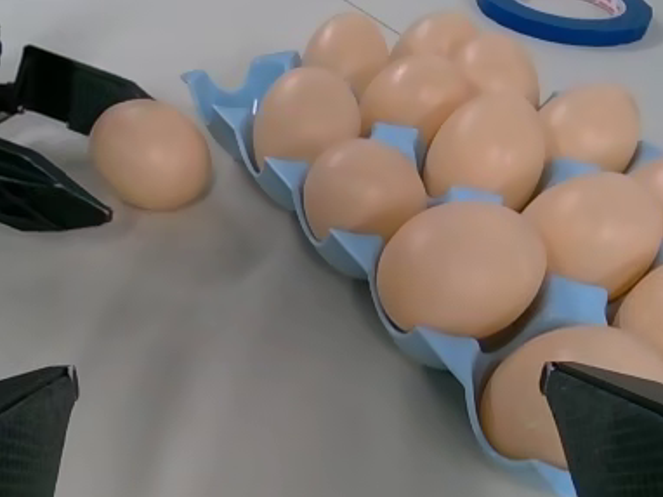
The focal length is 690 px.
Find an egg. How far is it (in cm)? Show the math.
Location: (464, 268)
Endpoints: (380, 258), (542, 277)
Size in the image = sqrt((542 - 380)^2 + (277 - 258)^2) = 163 px
Physical size ≈ 4.6 cm
Distance from the camera = focal length * physical size / size in the image = 690 * 4.6 / 163 = 19.5 cm
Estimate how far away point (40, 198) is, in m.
0.239
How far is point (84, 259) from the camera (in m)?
0.260
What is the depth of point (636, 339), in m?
0.173
